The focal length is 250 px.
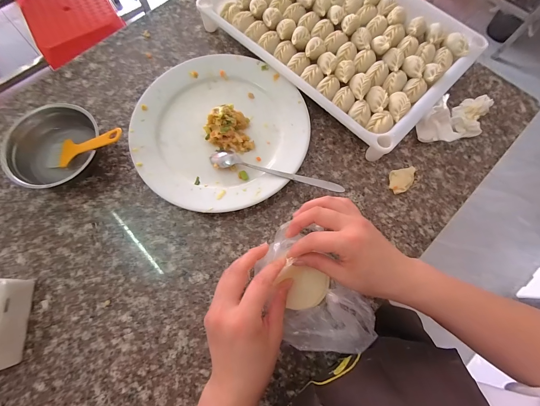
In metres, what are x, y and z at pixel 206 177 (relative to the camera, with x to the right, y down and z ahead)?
(-0.088, -0.035, 0.345)

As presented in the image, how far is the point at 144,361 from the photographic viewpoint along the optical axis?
289 mm

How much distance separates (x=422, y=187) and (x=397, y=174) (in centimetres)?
4.2

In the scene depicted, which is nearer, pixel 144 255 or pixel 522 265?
pixel 144 255

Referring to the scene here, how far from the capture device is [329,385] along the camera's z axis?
9.05 inches

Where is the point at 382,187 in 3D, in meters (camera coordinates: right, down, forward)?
(0.159, -0.021, 0.352)

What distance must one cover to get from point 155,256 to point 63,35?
0.93 meters

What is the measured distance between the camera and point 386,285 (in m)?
0.23

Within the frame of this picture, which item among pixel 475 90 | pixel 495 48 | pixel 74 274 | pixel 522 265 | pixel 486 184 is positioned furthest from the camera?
pixel 495 48

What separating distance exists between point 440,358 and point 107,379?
35.4 centimetres

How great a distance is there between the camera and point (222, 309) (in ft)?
0.73

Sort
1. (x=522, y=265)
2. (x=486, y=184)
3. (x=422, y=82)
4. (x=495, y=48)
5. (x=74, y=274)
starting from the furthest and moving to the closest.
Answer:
(x=495, y=48) → (x=486, y=184) → (x=522, y=265) → (x=422, y=82) → (x=74, y=274)

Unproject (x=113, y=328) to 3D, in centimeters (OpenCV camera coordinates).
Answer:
(-18.9, 15.1, 29.9)

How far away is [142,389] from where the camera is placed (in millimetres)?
281

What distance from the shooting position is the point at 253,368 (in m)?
0.21

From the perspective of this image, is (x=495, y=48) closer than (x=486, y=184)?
No

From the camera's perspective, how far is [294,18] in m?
0.40

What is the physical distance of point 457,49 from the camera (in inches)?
14.55

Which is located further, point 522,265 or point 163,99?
point 522,265

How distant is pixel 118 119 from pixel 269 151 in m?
0.24

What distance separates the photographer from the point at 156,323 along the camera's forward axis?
30.0cm

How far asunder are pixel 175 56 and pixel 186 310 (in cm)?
40.0

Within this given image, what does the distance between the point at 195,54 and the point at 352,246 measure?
1.319 feet
